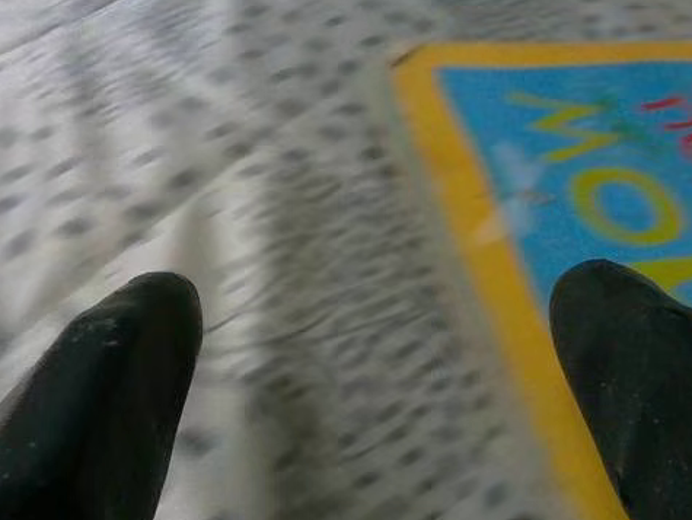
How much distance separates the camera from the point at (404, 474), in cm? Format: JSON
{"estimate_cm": 11.8}

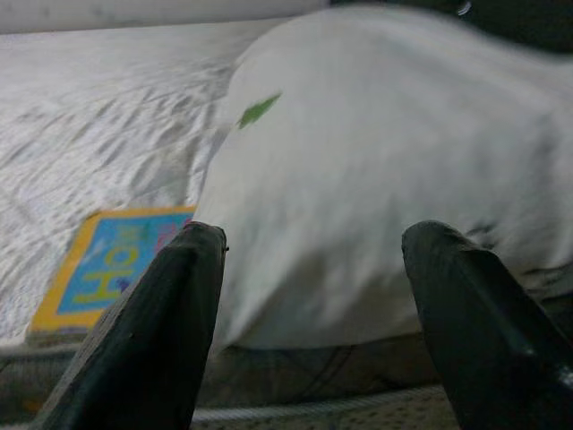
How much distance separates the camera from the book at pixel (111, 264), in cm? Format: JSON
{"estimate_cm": 36.5}

